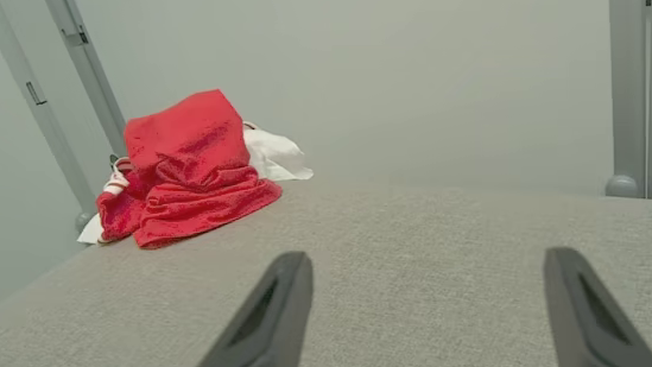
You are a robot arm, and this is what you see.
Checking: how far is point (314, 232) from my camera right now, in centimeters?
around 46.5 cm
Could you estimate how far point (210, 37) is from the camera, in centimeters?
around 102.0 cm
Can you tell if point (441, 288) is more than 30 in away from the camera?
no
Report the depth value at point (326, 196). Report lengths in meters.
around 0.533 m
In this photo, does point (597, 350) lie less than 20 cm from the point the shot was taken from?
yes
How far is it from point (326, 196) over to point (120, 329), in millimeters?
around 205 mm
